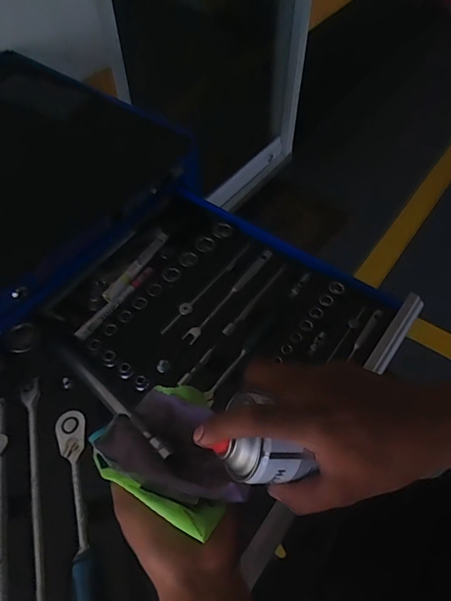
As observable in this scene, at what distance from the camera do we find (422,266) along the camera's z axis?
1.85 meters

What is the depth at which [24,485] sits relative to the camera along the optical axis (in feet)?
1.41

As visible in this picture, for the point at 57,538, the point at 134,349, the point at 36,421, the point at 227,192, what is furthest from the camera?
the point at 227,192

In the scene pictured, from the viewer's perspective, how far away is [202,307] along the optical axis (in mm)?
569

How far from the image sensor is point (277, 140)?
2097mm

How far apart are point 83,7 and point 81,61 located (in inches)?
4.61

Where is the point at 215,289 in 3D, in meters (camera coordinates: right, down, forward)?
(-0.013, -0.015, 0.584)

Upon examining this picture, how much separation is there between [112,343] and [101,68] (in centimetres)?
80.1

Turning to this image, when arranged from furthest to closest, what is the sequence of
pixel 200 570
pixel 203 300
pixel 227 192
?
pixel 227 192 > pixel 203 300 > pixel 200 570

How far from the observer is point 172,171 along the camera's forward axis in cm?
64.2

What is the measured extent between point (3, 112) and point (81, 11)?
43.0 centimetres

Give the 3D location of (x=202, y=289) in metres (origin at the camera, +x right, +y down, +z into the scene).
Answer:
(-0.032, -0.014, 0.580)

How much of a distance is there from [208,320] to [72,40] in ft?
2.64

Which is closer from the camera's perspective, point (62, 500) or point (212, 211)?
point (62, 500)

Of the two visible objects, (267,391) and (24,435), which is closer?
(267,391)

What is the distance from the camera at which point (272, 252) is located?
0.62 meters

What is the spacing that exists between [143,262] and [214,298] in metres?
0.12

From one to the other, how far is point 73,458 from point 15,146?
0.46m

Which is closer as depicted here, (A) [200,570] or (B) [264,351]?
(A) [200,570]

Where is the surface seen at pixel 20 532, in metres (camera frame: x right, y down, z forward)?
(-0.196, 0.221, 0.409)

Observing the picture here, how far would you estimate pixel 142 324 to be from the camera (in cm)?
53.7

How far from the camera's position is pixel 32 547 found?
40.5cm

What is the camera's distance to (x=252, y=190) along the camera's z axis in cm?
231.9
